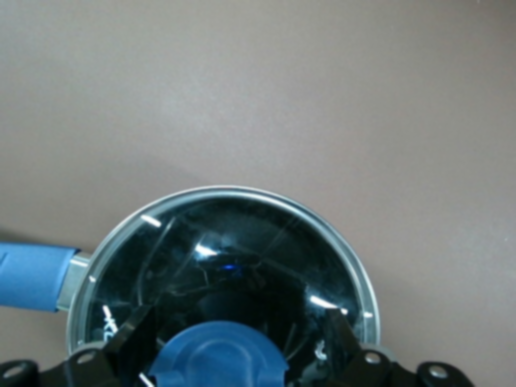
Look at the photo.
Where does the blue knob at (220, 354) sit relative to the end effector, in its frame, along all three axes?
Left 0.007 m, down 0.001 m, back 0.033 m.

